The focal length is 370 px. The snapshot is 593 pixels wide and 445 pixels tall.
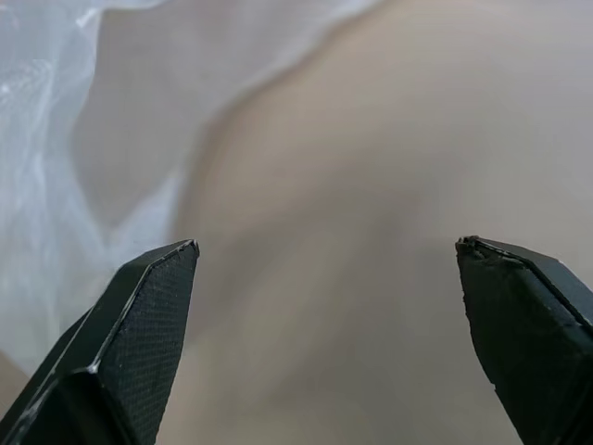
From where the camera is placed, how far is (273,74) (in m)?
0.176

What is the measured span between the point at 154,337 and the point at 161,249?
1.07 inches

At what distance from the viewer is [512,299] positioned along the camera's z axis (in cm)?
7.5

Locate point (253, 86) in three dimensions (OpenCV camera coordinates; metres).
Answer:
(-0.018, -0.065, 0.174)

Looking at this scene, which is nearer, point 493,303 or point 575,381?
point 575,381

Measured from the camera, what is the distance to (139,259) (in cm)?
8.2

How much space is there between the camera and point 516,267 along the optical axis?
0.235 ft

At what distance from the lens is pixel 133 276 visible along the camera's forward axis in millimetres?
72

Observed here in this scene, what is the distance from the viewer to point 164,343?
72 mm

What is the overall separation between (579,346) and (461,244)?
1.55 inches

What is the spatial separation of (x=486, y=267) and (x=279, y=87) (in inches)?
5.01

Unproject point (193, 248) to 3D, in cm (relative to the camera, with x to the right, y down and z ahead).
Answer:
(-2.7, 0.7, 10.1)

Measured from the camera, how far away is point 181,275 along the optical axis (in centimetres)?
8.5

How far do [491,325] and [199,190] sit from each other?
0.112 m

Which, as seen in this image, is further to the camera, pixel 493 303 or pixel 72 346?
pixel 493 303

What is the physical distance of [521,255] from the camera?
7.4 centimetres

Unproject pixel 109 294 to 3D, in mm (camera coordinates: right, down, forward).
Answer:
(-34, 13, 68)

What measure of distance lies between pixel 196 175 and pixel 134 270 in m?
0.084

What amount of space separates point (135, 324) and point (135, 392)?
12 millimetres

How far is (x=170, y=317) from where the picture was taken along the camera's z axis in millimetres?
77
